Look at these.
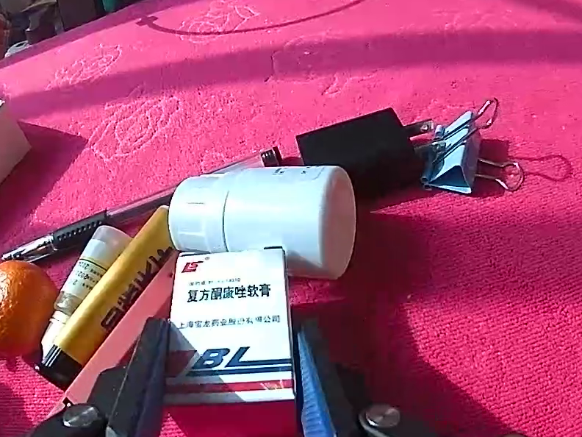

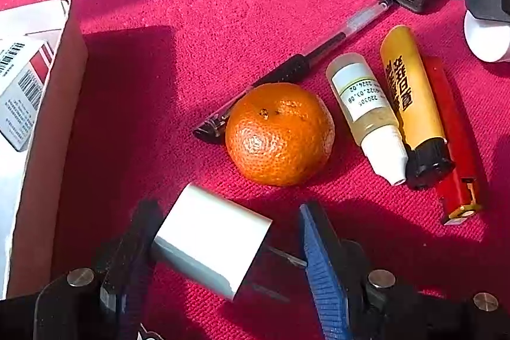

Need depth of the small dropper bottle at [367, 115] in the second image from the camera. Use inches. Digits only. 5.3
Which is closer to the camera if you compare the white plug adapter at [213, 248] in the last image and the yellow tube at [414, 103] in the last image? white plug adapter
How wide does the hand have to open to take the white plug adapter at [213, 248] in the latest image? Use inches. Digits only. 1.1
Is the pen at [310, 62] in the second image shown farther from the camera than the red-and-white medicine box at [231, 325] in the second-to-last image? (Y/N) Y
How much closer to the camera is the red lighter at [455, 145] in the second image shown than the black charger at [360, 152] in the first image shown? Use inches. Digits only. 1.3
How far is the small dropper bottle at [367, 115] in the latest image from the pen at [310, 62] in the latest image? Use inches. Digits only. 1.8
